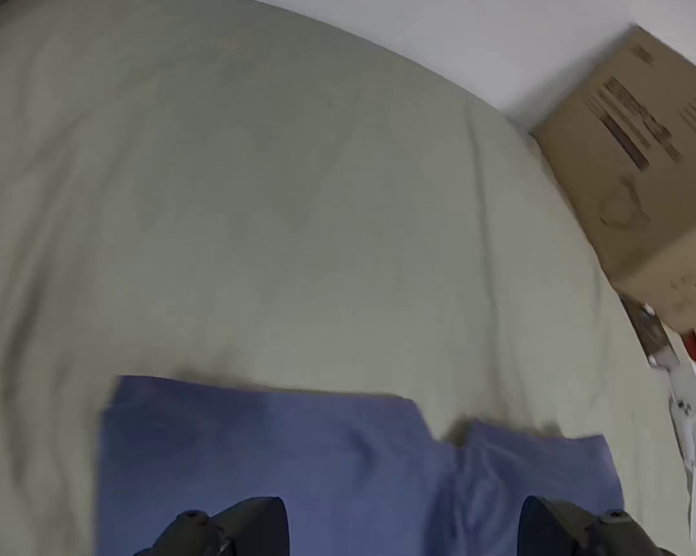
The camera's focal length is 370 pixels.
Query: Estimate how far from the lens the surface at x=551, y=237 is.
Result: 0.590 m
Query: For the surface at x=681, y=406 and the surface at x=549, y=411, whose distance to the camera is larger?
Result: The surface at x=681, y=406
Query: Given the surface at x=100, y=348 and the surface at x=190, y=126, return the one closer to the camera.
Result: The surface at x=100, y=348
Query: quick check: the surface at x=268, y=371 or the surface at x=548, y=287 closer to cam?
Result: The surface at x=268, y=371
